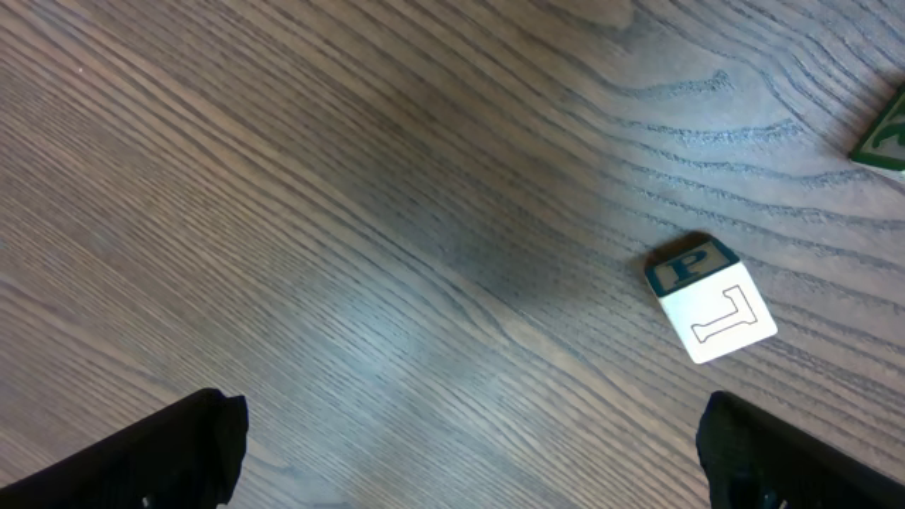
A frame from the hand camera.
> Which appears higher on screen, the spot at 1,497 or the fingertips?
The fingertips are higher in the shot.
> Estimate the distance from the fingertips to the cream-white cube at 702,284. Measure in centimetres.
Something like 10.8 centimetres.
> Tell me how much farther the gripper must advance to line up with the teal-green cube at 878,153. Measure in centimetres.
The teal-green cube at 878,153 is 7.5 centimetres ahead.
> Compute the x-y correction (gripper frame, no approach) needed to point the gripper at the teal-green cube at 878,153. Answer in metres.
Go 0.137 metres to the right and 0.037 metres up.
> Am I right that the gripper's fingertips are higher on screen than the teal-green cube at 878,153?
No.
